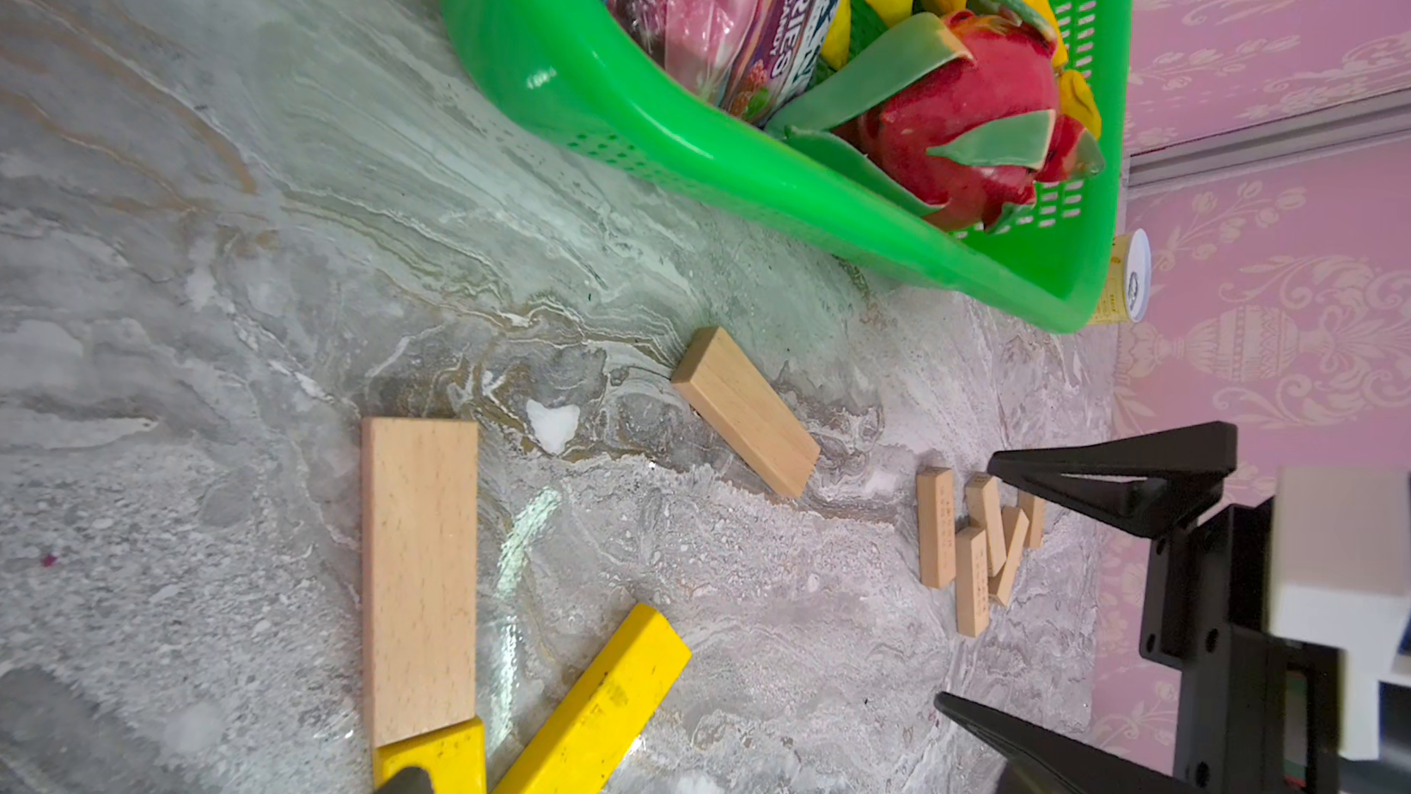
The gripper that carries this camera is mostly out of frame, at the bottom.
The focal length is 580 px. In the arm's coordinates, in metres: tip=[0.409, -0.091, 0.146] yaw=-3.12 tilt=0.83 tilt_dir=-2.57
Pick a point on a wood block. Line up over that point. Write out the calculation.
Wood block: at (720, 382)
Going straight down, the gripper lands at: (464, 613)
Error right in the picture ≈ 0.109 m
Error up in the picture ≈ 0.071 m
Picture right, in the arm's axes = (cos(yaw), sin(yaw)) = (cos(-3.12), sin(-3.12)) = (-1.000, -0.022)
Picture up, in the arm's axes = (-sin(yaw), cos(yaw)) = (0.022, -1.000)
Move = error right × picture right + error up × picture up = 0.109 × (-1.000, -0.022) + 0.071 × (0.022, -1.000) = (-0.107, -0.073) m
Goal = tip + move = (0.409, -0.091) + (-0.107, -0.073) = (0.302, -0.164) m
Length of the move = √((-0.107)² + (-0.073)²) = 0.130 m
Lined up before moving (within 0.02 m)? 0.130 ≥ 0.02, so no
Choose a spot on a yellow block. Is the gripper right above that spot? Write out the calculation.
Yellow block: at (560, 773)
Going straight down, the gripper lands at: (464, 613)
Error right in the picture ≈ 0.033 m
Error up in the picture ≈ -0.064 m
Picture right, in the arm's axes = (cos(yaw), sin(yaw)) = (cos(-3.12), sin(-3.12)) = (-1.000, -0.022)
Picture up, in the arm's axes = (-sin(yaw), cos(yaw)) = (0.022, -1.000)
Move = error right × picture right + error up × picture up = 0.033 × (-1.000, -0.022) + (-0.064) × (0.022, -1.000) = (-0.034, 0.063) m
Goal = tip + move = (0.409, -0.091) + (-0.034, 0.063) = (0.375, -0.028) m
Length of the move = √((-0.034)² + 0.063²) = 0.072 m
Lined up (within 0.02 m)? 0.072 ≥ 0.02, so no
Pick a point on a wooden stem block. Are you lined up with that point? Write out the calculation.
Wooden stem block: at (938, 511)
Going straight down, the gripper lands at: (464, 613)
Error right in the picture ≈ 0.311 m
Error up in the picture ≈ -0.005 m (measured parallel to the ground, though from here the point appears above the landing spot)
Picture right, in the arm's axes = (cos(yaw), sin(yaw)) = (cos(-3.12), sin(-3.12)) = (-1.000, -0.022)
Picture up, in the arm's axes = (-sin(yaw), cos(yaw)) = (0.022, -1.000)
Move = error right × picture right + error up × picture up = 0.311 × (-1.000, -0.022) + (-0.005) × (0.022, -1.000) = (-0.311, -0.002) m
Goal = tip + move = (0.409, -0.091) + (-0.311, -0.002) = (0.098, -0.093) m
Length of the move = √((-0.311)² + (-0.002)²) = 0.311 m
Lined up (within 0.02 m)? 0.311 ≥ 0.02, so no
